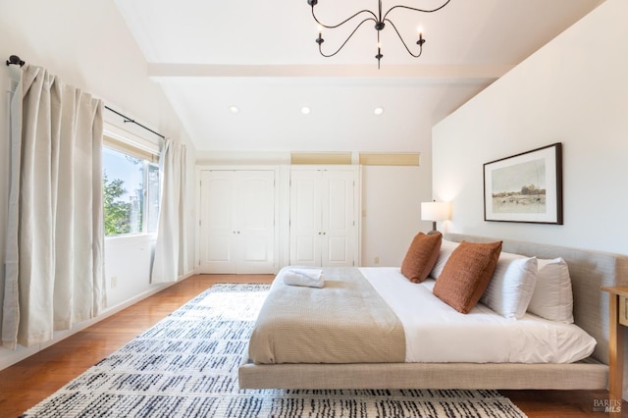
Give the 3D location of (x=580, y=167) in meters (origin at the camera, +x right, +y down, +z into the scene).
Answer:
(1.82, -0.28, 1.86)

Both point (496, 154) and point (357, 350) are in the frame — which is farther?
point (496, 154)

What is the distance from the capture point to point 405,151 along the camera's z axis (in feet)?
16.5

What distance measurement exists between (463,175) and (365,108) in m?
1.82

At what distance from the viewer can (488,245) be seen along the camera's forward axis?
1.89 meters

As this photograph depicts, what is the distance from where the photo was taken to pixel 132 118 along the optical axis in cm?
321

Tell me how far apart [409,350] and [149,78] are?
13.5ft

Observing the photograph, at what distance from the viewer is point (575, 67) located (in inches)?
73.8

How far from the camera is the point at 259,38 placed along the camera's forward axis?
3.15 m

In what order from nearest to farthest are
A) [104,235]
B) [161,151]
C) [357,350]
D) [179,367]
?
[357,350] → [179,367] → [104,235] → [161,151]

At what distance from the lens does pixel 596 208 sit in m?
1.76

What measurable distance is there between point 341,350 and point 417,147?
4281mm

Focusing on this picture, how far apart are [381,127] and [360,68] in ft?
4.54

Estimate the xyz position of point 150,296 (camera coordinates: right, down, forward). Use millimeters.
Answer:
(-2145, 1153, 3584)

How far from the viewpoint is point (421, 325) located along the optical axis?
5.17 ft

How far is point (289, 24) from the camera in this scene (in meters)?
3.00

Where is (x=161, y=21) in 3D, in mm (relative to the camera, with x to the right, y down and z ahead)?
(-1703, -2098, 3047)

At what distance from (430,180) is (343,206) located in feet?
5.53

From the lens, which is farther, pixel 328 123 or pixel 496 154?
pixel 328 123

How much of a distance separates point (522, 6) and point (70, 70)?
14.1 feet

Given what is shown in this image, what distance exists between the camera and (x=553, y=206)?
2.04m

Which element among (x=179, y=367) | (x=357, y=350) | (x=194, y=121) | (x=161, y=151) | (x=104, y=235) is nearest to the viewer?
(x=357, y=350)

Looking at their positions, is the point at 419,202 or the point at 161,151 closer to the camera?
the point at 161,151
